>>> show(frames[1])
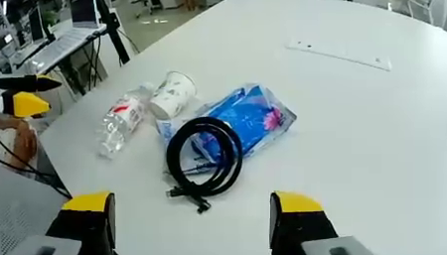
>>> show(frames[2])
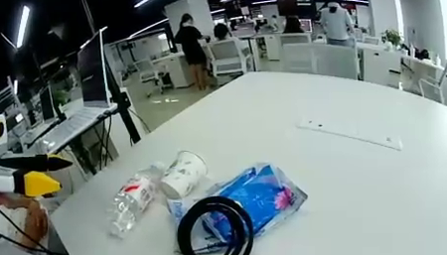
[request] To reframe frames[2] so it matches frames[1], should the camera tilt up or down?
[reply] Down
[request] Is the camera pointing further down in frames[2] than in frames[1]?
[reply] No
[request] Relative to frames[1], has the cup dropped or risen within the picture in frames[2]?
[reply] Dropped
